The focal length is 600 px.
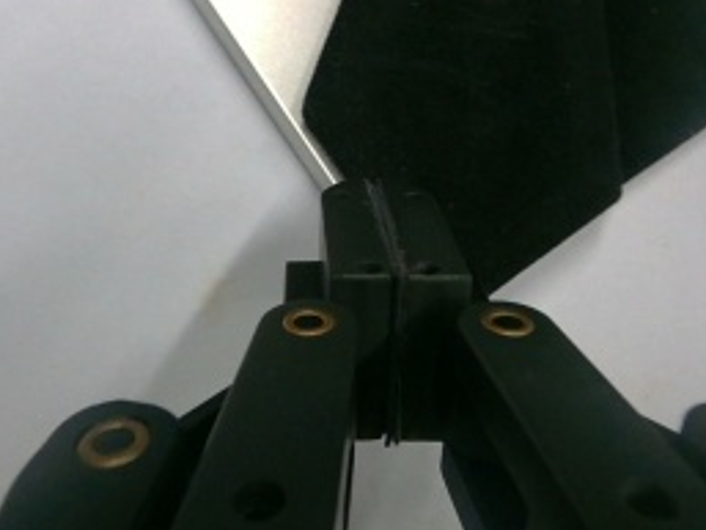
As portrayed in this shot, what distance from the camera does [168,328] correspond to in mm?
99

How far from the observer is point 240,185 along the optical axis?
0.365ft

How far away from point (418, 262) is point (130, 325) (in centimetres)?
5.0

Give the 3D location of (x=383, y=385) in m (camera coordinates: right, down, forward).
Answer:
(0.004, 0.017, 0.083)

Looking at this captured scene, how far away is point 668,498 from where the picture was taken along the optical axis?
0.052 metres

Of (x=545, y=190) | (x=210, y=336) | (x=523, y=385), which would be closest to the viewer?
(x=523, y=385)

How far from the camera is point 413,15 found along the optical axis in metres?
0.129

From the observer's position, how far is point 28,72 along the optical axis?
0.106m

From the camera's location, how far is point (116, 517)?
5.0 centimetres

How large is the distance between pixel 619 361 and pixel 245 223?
3.10 inches

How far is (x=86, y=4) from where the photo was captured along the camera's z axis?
0.114 meters

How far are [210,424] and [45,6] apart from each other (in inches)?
3.65

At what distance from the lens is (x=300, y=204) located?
0.113 metres

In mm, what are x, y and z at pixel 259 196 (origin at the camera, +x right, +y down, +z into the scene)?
(-18, -13, 111)

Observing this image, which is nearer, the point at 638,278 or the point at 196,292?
the point at 196,292

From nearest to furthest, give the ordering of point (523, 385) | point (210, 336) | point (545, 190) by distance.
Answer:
point (523, 385) → point (210, 336) → point (545, 190)

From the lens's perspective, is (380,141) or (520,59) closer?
(380,141)

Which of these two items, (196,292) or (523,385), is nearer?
(523,385)

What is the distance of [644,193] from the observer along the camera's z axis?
0.137 m

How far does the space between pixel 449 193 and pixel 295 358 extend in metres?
0.054

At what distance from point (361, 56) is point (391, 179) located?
3.3 centimetres

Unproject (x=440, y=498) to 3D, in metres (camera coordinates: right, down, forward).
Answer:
(0.015, 0.040, 0.103)

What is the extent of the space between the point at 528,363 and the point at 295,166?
64 mm
